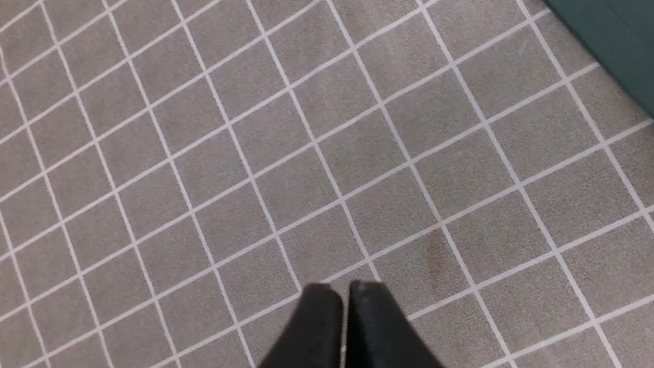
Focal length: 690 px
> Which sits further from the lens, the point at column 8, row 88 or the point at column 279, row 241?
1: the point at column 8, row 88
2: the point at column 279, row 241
1
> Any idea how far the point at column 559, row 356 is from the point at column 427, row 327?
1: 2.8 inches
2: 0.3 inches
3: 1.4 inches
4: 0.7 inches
1
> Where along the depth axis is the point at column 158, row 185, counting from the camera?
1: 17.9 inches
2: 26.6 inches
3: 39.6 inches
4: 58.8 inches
1
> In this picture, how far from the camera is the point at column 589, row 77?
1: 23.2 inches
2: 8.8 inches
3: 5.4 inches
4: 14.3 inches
4
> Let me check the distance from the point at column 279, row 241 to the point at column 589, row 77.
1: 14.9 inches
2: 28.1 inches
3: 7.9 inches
3
